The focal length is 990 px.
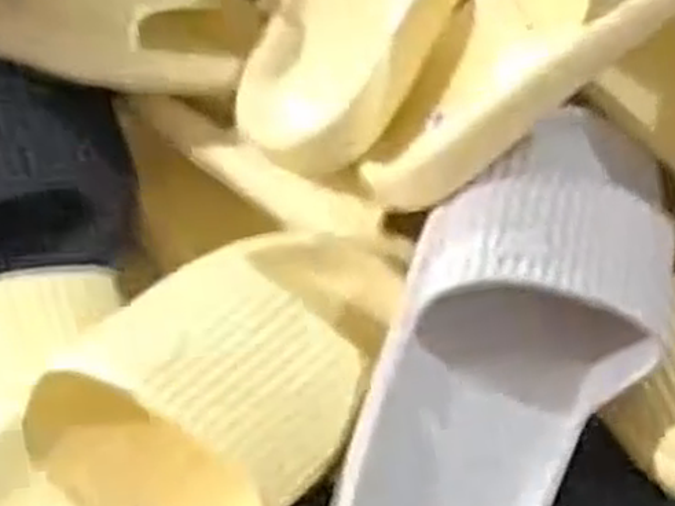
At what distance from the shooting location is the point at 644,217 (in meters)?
0.443

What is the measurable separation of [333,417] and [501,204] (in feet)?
0.372

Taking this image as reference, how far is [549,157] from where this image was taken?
1.597ft

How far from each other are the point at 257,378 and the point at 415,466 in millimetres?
72

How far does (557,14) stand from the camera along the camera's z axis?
45.5 cm

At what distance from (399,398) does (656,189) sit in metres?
0.186

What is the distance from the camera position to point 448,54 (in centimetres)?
47.0

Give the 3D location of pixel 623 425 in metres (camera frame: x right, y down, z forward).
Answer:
(0.137, 0.083, 0.459)

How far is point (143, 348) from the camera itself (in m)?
0.412

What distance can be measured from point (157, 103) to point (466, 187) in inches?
7.36

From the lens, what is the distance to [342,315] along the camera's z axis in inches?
18.52

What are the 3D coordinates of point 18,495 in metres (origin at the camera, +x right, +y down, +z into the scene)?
(-0.119, 0.096, 0.417)

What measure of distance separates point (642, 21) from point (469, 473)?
200 mm

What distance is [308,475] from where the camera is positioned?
39.7 centimetres

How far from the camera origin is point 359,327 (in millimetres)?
470

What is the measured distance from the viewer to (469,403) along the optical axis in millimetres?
417

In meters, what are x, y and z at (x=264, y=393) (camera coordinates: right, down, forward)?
(-0.027, 0.056, 0.401)

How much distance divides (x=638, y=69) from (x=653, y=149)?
1.58 inches
